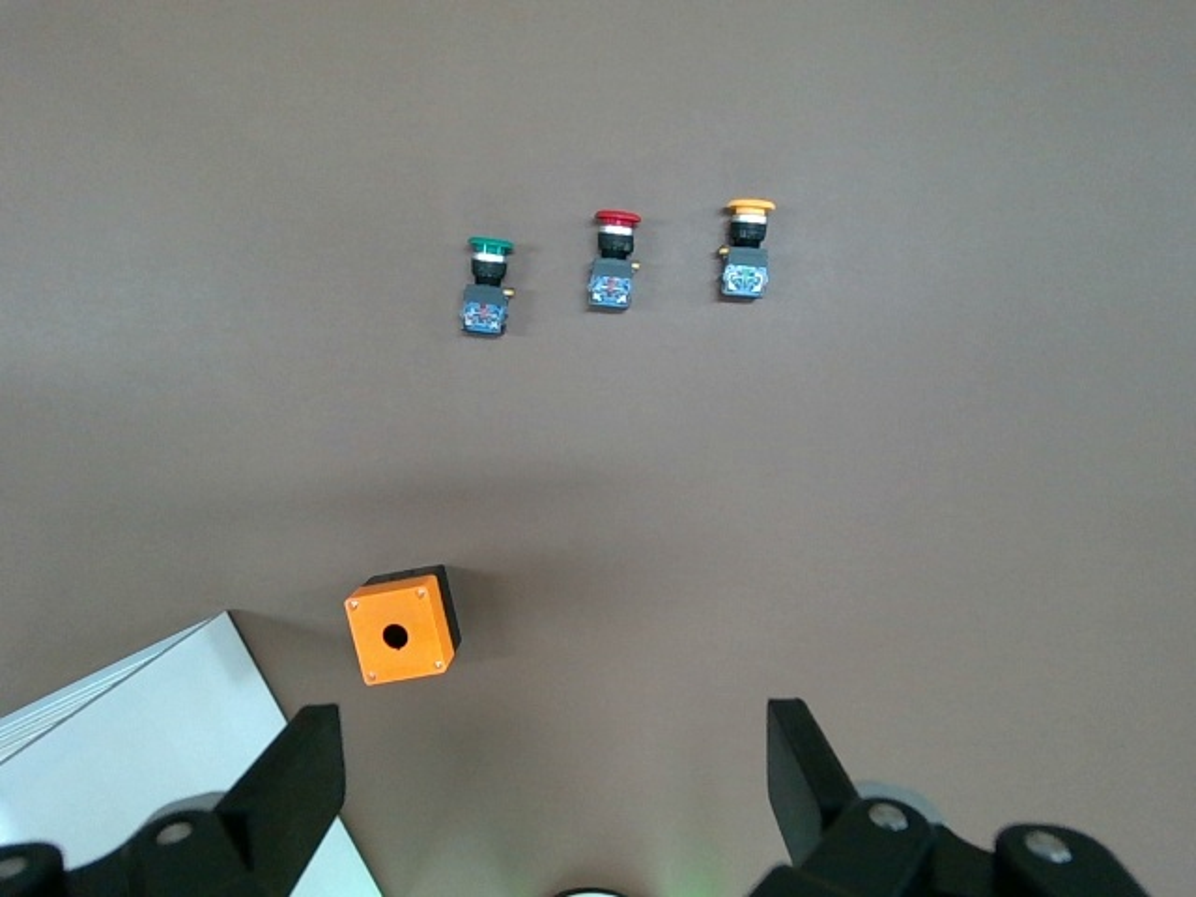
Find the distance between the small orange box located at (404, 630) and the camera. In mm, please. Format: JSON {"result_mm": 615}
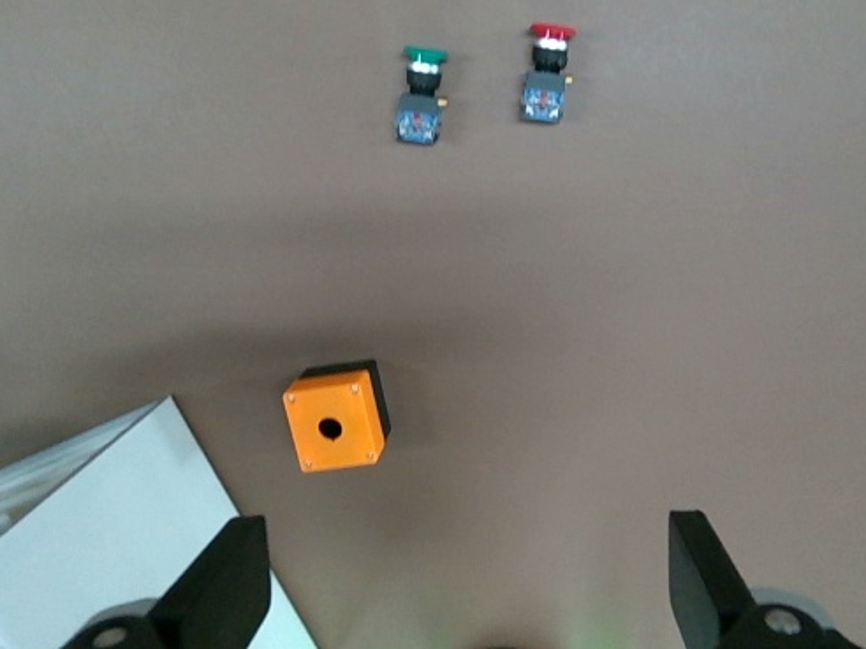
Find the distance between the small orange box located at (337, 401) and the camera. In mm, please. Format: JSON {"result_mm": 603}
